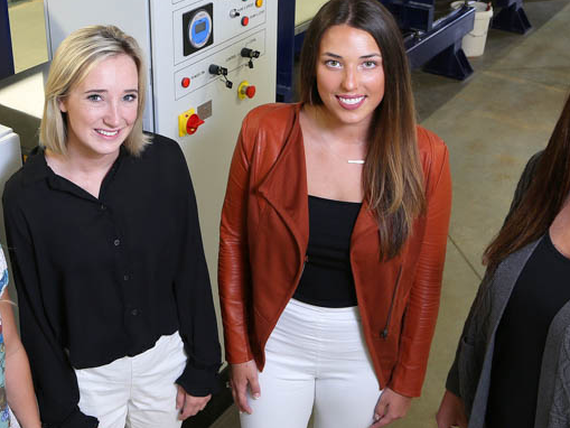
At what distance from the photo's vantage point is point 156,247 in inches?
69.5

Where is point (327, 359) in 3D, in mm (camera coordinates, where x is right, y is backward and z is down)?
(90, -1885, 310)

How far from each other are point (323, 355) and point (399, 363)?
0.17m

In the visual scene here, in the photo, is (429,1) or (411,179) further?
(429,1)

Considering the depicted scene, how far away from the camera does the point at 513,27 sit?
249 inches

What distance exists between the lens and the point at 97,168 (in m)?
1.68

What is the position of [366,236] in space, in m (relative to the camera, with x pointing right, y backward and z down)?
(0.16, -1.75, 0.05)

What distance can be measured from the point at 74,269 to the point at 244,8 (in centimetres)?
111

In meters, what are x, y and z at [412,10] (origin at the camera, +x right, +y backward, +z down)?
(0.74, -5.20, -1.19)

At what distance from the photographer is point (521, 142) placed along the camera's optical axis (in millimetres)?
4731

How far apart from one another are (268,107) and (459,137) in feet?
10.1

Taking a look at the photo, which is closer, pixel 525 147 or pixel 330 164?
pixel 330 164

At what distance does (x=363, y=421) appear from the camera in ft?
6.41

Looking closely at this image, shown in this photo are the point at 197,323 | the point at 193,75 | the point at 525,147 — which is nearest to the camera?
the point at 197,323

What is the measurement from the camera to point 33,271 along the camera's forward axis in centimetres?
166

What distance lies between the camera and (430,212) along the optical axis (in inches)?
70.7

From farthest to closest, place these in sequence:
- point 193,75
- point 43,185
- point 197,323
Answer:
point 193,75 → point 197,323 → point 43,185

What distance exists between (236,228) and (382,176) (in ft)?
1.15

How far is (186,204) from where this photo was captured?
5.97 ft

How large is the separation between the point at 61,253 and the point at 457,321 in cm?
208

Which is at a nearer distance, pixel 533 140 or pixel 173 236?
pixel 173 236

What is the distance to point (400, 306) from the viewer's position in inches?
72.7

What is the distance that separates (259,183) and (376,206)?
9.8 inches
